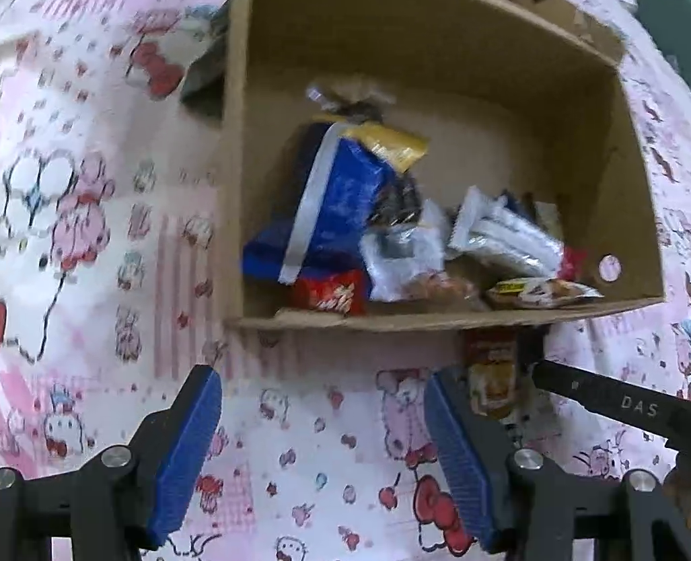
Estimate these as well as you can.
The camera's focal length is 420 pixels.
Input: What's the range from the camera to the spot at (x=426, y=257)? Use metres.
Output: 0.26 m
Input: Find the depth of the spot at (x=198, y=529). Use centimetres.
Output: 18 cm
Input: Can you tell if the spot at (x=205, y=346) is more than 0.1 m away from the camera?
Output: Yes
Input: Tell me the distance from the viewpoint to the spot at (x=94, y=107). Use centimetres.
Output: 24 cm
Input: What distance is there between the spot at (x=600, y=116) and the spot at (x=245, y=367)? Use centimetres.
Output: 32 cm
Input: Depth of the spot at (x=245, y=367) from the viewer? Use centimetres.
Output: 22 cm
